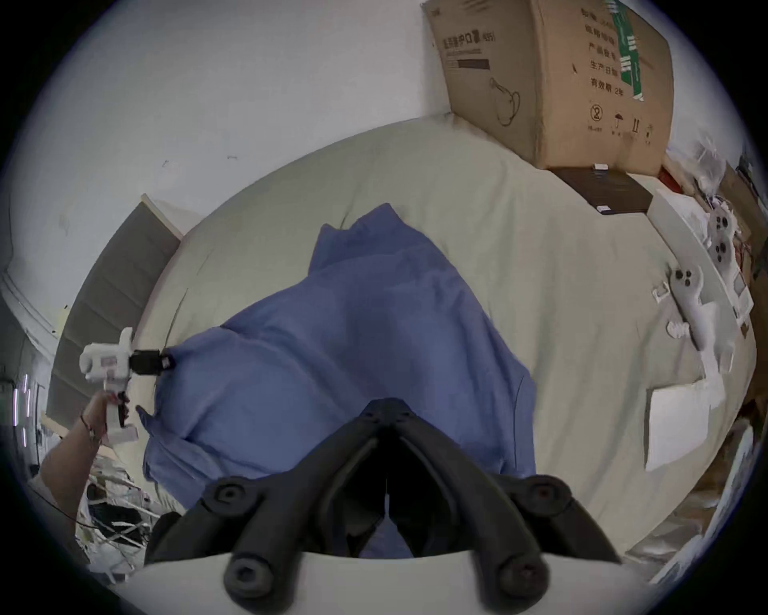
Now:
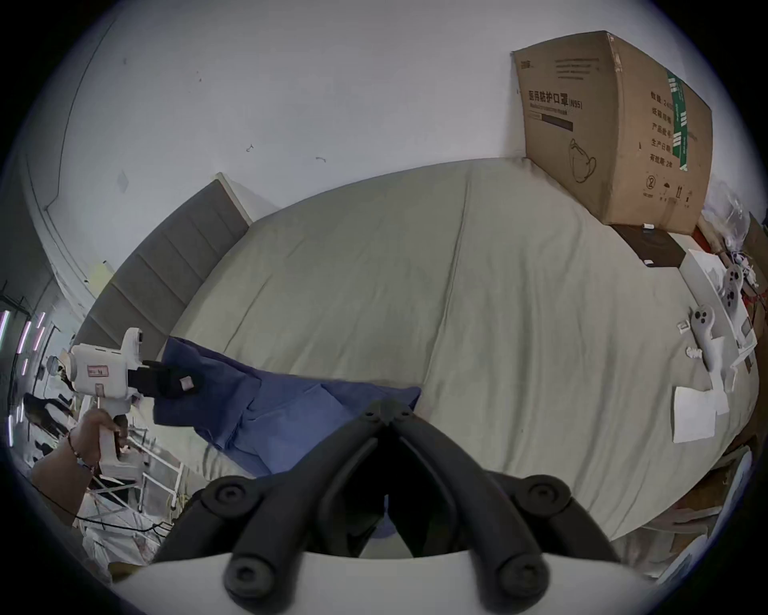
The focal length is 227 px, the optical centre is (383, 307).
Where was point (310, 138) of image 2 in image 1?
[218, 139]
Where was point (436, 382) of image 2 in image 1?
[296, 407]
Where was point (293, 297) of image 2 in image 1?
[196, 317]
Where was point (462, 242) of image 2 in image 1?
[348, 221]
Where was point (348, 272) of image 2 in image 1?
[237, 282]
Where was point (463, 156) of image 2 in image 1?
[379, 123]
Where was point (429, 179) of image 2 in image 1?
[337, 154]
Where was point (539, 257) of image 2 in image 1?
[441, 222]
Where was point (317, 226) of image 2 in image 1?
[226, 231]
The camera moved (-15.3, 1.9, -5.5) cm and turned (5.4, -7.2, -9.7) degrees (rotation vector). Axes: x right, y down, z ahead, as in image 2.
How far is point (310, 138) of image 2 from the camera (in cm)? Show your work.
Match in image 1: (218, 139)
Lens distortion: too large to triangulate
Estimated depth ~ 80.8 cm
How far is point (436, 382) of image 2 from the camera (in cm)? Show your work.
Match in image 1: (296, 407)
Lens distortion: too large to triangulate
Estimated depth ~ 27.6 cm
